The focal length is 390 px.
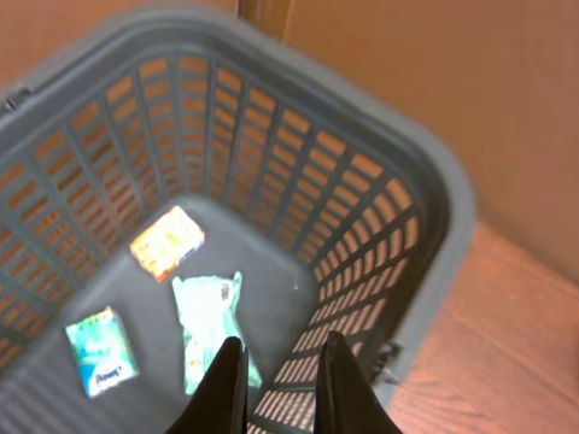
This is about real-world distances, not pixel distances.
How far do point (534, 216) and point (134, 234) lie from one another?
54.7cm

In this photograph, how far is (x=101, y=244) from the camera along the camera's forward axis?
0.411 metres

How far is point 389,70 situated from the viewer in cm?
56.1

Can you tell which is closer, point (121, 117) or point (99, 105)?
point (99, 105)

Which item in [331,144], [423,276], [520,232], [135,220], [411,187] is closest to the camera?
[423,276]

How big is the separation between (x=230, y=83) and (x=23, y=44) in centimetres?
43.6

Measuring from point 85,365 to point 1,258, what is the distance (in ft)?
0.463

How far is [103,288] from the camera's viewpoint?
43.7cm

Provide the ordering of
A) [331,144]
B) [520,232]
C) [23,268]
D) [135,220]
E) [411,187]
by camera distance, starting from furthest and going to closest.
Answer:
[520,232] > [331,144] > [135,220] > [23,268] > [411,187]

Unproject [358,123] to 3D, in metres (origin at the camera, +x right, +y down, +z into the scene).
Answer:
(0.052, -0.070, 0.298)

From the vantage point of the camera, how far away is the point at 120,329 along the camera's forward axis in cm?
39.6

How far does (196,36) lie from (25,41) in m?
0.427

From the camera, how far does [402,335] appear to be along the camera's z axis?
0.221m

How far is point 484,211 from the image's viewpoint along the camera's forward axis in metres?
0.622

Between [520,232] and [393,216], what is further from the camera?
[520,232]

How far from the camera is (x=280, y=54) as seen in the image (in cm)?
30.0

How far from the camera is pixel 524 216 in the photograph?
58.3 cm

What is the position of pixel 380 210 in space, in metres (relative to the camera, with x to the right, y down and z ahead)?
(0.076, -0.006, 0.335)

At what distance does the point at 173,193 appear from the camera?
18.84 inches

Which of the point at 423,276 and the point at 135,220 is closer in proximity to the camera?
the point at 423,276

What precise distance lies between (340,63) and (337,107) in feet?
1.123

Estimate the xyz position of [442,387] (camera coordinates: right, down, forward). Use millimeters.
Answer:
(190, 213, 496)

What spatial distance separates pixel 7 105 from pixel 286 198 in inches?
9.90
